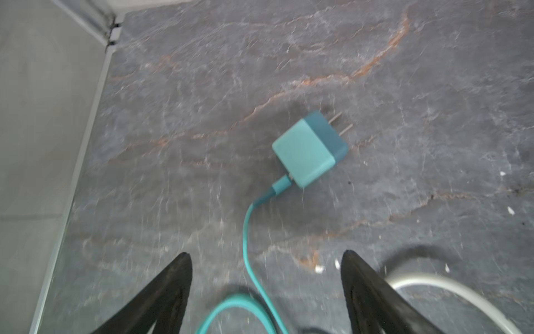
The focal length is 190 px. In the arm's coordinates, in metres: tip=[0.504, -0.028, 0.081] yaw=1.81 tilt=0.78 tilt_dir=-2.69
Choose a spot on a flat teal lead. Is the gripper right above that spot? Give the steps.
Flat teal lead: pixel (246, 230)
Going straight down, the gripper lands at: (282, 246)
Gap right in the picture: about -0.030 m
Gap up in the picture: about 0.011 m
Picture right, in the arm's axes = (cos(yaw), sin(yaw)) = (cos(1.81), sin(1.81)) = (-0.237, 0.972)
Picture up, in the arm's axes = (-sin(yaw), cos(yaw)) = (-0.972, -0.237)
Move = gap right * picture right + gap up * picture up = -0.030 * (-0.237, 0.972) + 0.011 * (-0.972, -0.237) = (-0.004, -0.032) m
Target = tip + move = (0.504, -0.028) + (-0.004, -0.032) = (0.500, -0.060) m
Length of the move = sqrt((-0.004)^2 + (-0.032)^2) = 0.032 m
Lined up (within 0.02 m)? 0.032 >= 0.02, so no
